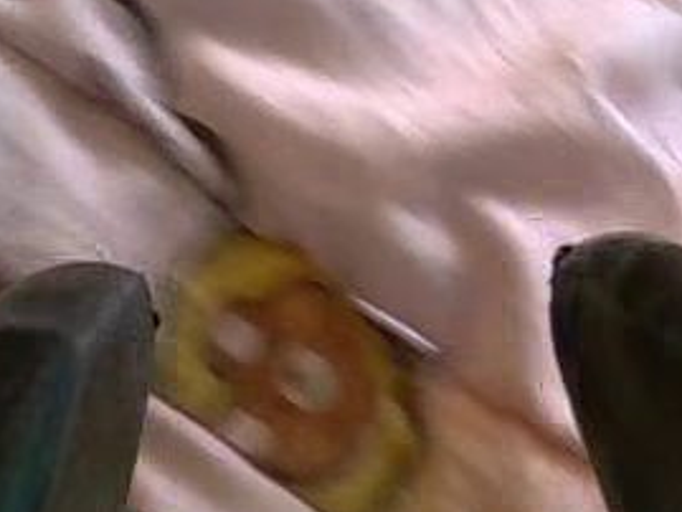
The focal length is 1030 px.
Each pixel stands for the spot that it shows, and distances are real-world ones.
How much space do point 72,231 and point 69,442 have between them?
0.155 meters

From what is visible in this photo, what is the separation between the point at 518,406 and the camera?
0.221m

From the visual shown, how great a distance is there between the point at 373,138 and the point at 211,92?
0.124 ft

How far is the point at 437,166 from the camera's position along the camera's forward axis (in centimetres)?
23.1

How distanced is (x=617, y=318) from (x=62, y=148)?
0.155 meters

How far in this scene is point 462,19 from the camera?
10.00 inches

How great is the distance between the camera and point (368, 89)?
23.6 cm

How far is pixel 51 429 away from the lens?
0.216 ft

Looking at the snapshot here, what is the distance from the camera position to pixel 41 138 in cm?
21.5

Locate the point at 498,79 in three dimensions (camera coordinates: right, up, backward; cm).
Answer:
(3.8, 4.3, -24.8)

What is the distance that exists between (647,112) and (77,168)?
144mm

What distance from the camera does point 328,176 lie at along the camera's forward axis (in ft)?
0.746

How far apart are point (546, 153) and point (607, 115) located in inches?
0.85

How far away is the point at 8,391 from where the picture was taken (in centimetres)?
6.8

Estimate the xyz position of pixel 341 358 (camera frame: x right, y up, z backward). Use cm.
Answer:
(0.0, -2.3, -23.0)

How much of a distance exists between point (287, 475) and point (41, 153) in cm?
8.8

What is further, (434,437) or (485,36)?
(485,36)

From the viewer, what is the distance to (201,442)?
223 mm

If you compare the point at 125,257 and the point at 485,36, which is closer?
the point at 125,257

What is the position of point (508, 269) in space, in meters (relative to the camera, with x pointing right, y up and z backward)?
(0.037, -0.003, -0.228)
